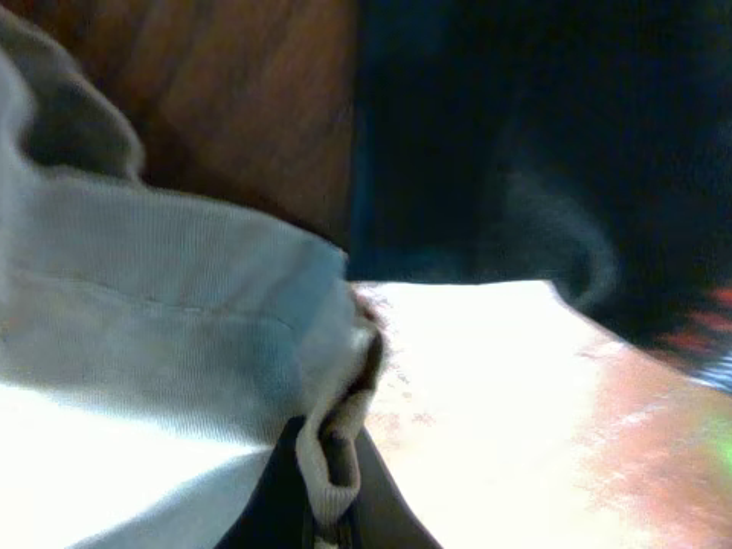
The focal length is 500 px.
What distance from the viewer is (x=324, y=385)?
91mm

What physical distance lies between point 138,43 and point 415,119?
3.6 cm

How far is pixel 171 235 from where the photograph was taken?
0.07 metres

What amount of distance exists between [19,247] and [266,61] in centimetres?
4.6

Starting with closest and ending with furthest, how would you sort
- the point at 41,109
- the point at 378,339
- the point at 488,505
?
the point at 41,109 < the point at 378,339 < the point at 488,505

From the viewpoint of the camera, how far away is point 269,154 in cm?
6.9

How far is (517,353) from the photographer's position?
96 millimetres

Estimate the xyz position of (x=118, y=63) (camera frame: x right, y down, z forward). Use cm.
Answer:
(-3.2, -2.7, 6.0)

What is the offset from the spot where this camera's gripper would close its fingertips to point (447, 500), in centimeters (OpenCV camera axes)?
(2.9, 2.2, 3.0)

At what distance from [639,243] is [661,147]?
1.2cm

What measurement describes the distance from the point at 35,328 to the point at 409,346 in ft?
0.21

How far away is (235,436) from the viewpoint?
0.10 metres

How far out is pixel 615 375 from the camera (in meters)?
0.10

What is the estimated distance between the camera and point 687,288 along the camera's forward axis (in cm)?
6.4

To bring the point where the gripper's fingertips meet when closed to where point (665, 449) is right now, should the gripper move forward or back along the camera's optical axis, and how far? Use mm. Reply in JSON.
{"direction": "forward", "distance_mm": 24}

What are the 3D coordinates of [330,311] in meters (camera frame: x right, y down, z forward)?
(-0.006, 0.006, 0.085)

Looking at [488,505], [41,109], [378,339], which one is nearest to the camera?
[41,109]

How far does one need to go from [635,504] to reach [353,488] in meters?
0.10

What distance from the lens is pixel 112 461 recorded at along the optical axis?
0.333ft

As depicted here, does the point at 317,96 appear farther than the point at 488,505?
No

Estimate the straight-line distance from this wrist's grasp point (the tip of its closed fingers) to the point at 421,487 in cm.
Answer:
3.8

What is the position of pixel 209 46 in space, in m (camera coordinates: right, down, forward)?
(-0.020, -0.029, 0.060)

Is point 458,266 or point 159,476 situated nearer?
point 458,266

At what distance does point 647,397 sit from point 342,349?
0.07 meters

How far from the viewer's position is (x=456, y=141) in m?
0.06

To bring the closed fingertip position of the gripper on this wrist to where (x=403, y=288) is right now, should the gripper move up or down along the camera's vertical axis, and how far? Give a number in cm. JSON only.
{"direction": "up", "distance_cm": 3.2}
